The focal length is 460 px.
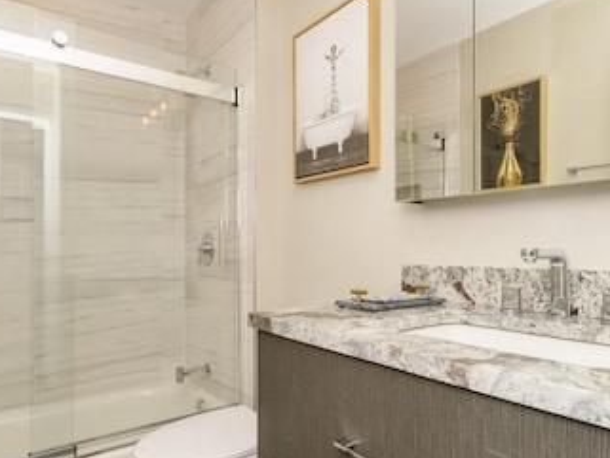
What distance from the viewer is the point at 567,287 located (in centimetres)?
106

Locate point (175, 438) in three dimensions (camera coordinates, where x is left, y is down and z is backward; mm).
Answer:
(405, 662, -1387)

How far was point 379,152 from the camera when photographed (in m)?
1.61

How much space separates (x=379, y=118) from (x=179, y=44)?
1.69 m

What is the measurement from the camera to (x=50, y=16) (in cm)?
201

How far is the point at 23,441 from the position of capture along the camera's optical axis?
170cm

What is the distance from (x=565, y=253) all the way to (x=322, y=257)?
3.06 feet

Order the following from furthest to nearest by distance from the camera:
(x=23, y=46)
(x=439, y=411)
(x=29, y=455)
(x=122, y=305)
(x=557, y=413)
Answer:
(x=122, y=305)
(x=23, y=46)
(x=29, y=455)
(x=439, y=411)
(x=557, y=413)

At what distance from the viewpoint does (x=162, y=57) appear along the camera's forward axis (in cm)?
222

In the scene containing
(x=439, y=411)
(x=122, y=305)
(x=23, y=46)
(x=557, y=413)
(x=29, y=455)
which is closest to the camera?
(x=557, y=413)

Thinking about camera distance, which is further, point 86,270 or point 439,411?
point 86,270

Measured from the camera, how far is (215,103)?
2.28 metres

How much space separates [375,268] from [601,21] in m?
0.92

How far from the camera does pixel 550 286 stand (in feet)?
3.61

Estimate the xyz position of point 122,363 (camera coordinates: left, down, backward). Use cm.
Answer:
(96, 72, -235)

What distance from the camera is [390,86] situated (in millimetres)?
1571

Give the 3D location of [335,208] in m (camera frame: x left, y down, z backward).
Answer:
(-0.12, -0.07, -1.80)

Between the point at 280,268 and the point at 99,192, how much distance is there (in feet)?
3.33

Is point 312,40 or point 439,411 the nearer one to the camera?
point 439,411

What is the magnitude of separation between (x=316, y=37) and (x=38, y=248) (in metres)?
1.46

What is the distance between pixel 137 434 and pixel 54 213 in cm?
102

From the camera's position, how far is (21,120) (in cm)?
212

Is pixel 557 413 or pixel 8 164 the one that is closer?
pixel 557 413
